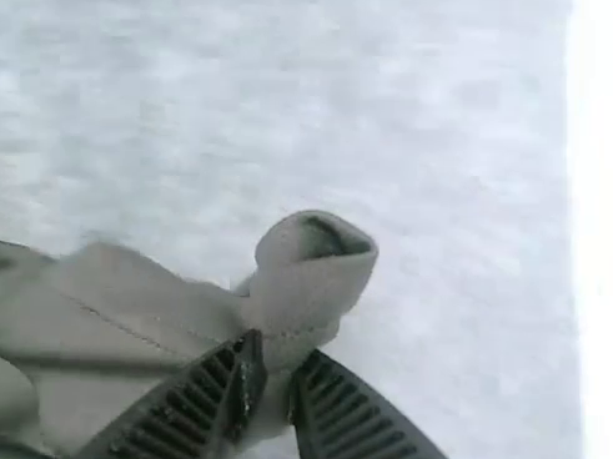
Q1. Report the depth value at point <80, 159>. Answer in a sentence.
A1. The estimated depth of point <80, 159> from the camera is 8.2 in.

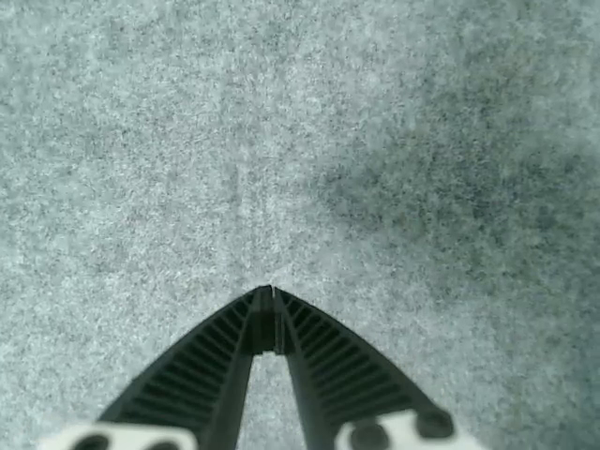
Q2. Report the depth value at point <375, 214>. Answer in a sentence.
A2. The estimated depth of point <375, 214> from the camera is 6.9 in.

